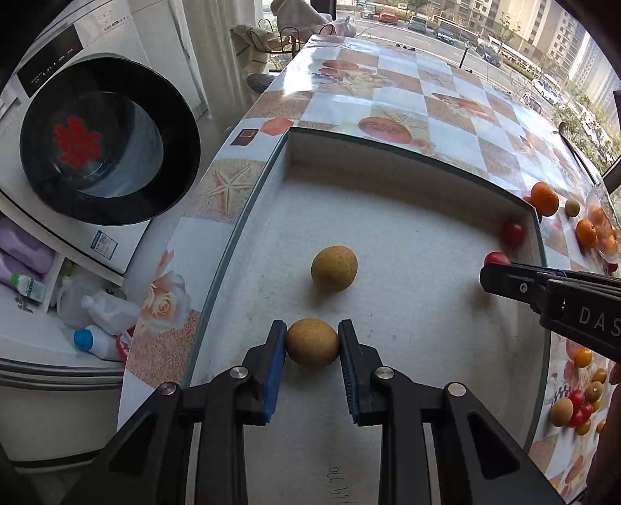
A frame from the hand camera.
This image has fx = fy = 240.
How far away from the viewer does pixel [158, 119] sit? Around 0.31 m
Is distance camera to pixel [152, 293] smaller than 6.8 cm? No
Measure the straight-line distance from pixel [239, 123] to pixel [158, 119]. Around 0.26 m
